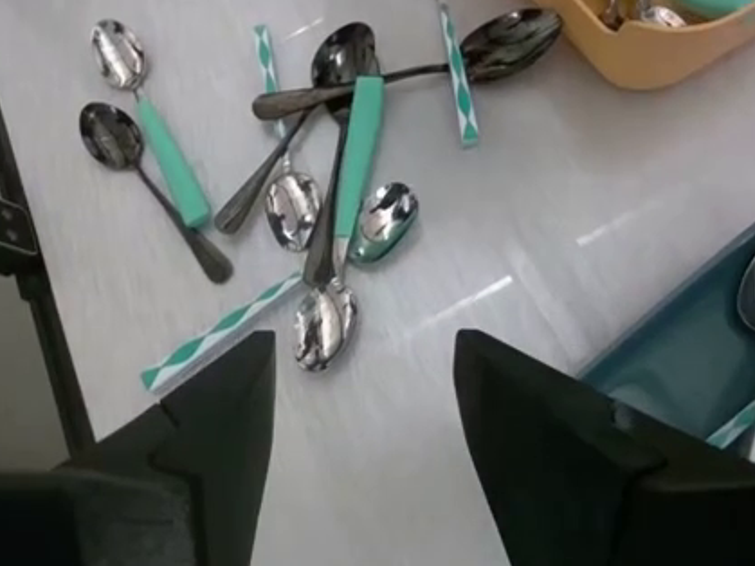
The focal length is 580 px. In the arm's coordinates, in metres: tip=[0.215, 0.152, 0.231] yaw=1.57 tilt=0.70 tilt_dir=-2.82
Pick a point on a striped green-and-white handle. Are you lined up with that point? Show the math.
Striped green-and-white handle: pixel (262, 35)
Where the gripper would land if lowered straight down: (435, 402)
Error right in the image ≈ -0.108 m
Error up in the image ≈ 0.263 m
Image right, in the arm's axes = (cos(yaw), sin(yaw)) = (cos(1.57), sin(1.57)) = (0.001, 1.000)
Image up, in the arm's axes = (-sin(yaw), cos(yaw)) = (-1.000, 0.001)
Move = error right * image right + error up * image up = -0.108 * (0.001, 1.000) + 0.263 * (-1.000, 0.001) = (-0.263, -0.108) m
Goal = tip + move = (0.215, 0.152) + (-0.263, -0.108) = (-0.048, 0.044) m
Distance to move = sqrt((-0.263)^2 + (-0.108)^2) = 0.284 m
Lined up (within 0.02 m)? 0.284 >= 0.02, so no
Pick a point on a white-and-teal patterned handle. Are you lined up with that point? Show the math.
White-and-teal patterned handle: pixel (467, 112)
Where the gripper would land if lowered straight down: (435, 402)
Error right in the image ≈ 0.032 m
Error up in the image ≈ 0.178 m
Image right, in the arm's axes = (cos(yaw), sin(yaw)) = (cos(1.57), sin(1.57)) = (0.001, 1.000)
Image up, in the arm's axes = (-sin(yaw), cos(yaw)) = (-1.000, 0.001)
Move = error right * image right + error up * image up = 0.032 * (0.001, 1.000) + 0.178 * (-1.000, 0.001) = (-0.178, 0.032) m
Goal = tip + move = (0.215, 0.152) + (-0.178, 0.032) = (0.037, 0.184) m
Distance to move = sqrt((-0.178)^2 + 0.032^2) = 0.181 m
Lined up (within 0.02 m)? 0.181 >= 0.02, so no
